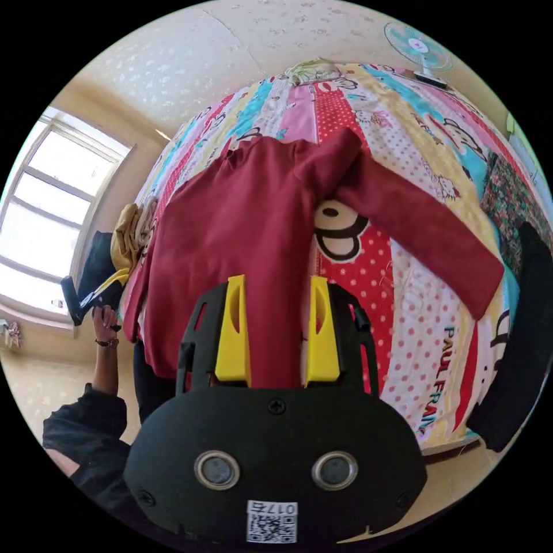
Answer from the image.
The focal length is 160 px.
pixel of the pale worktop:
not found
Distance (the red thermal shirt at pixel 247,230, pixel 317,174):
141mm
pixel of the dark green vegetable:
not in the image
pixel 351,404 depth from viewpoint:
43mm
